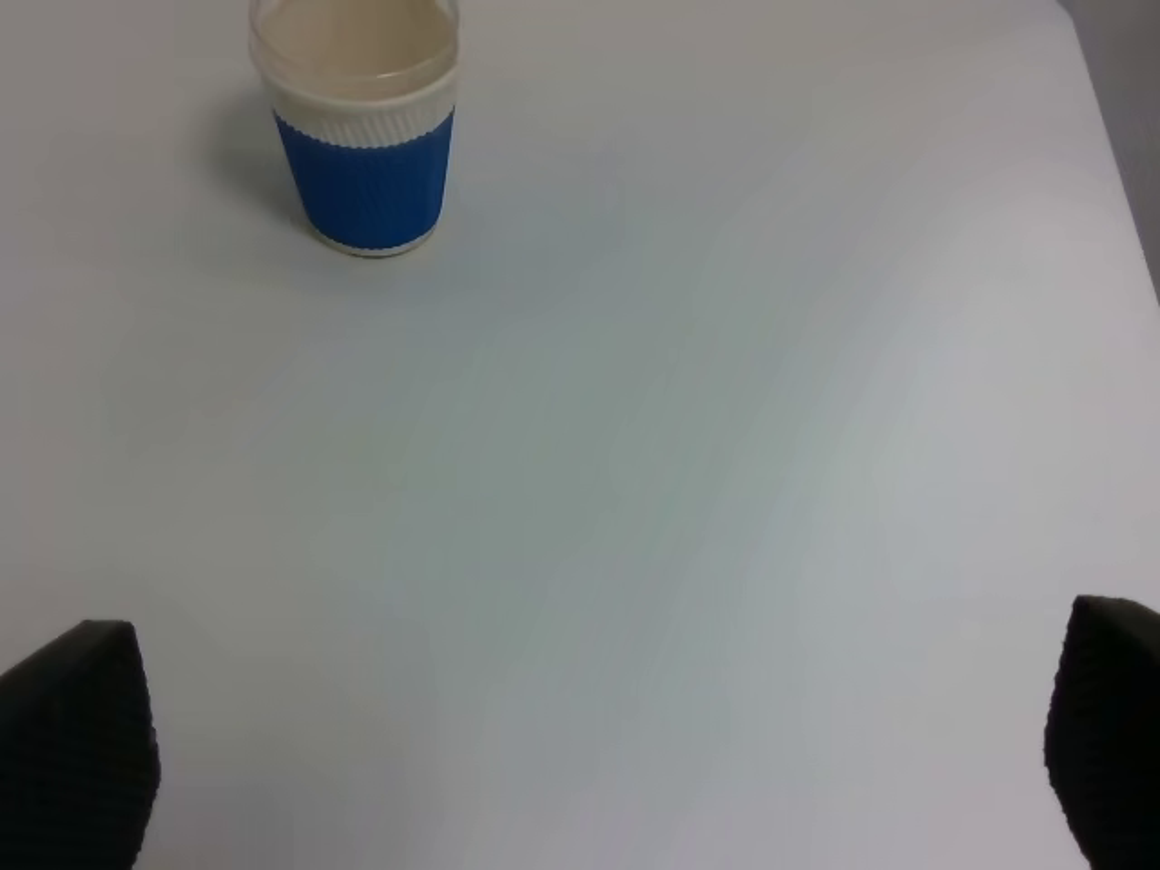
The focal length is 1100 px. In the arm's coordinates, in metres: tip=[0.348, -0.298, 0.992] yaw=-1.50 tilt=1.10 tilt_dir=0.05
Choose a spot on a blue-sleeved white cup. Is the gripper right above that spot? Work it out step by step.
Blue-sleeved white cup: pixel (365, 127)
Spot straight below the gripper: below the picture
Gap right in the picture ≈ -0.056 m
Gap up in the picture ≈ 0.222 m
Picture right, in the arm's axes = (cos(yaw), sin(yaw)) = (cos(-1.50), sin(-1.50)) = (0.071, -0.997)
Picture up, in the arm's axes = (-sin(yaw), cos(yaw)) = (0.997, 0.071)
Move = gap right × picture right + gap up × picture up = -0.056 × (0.071, -0.997) + 0.222 × (0.997, 0.071) = (0.217, 0.072) m
Goal = tip + move = (0.348, -0.298) + (0.217, 0.072) = (0.565, -0.226) m
Distance to move = √(0.217² + 0.072²) = 0.229 m
Lined up (within 0.02 m)? 0.229 ≥ 0.02, so no
